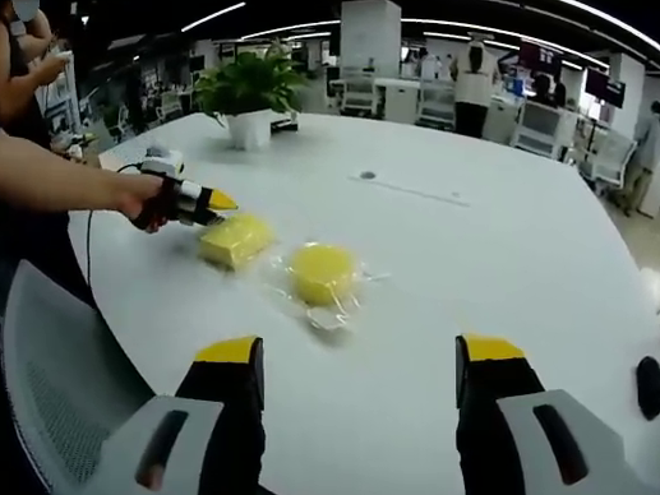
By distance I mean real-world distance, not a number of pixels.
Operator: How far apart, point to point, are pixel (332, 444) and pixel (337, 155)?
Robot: 70.5 cm
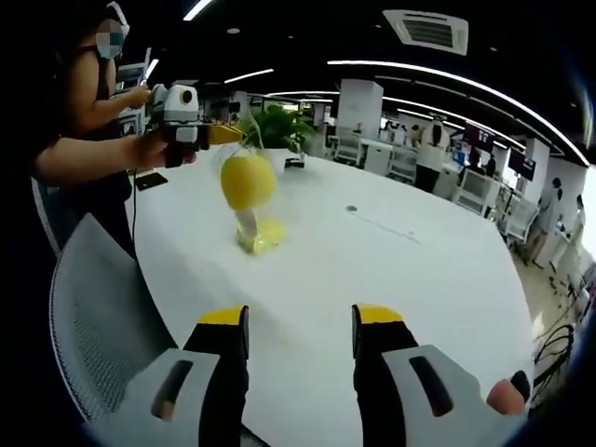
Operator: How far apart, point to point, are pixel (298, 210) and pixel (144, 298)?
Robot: 47.0 cm
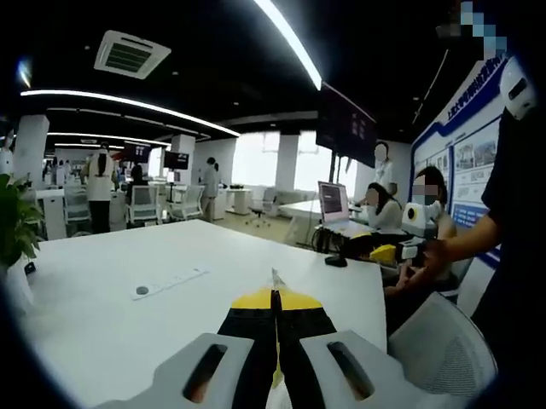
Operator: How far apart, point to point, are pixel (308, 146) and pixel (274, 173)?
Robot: 128.5 cm
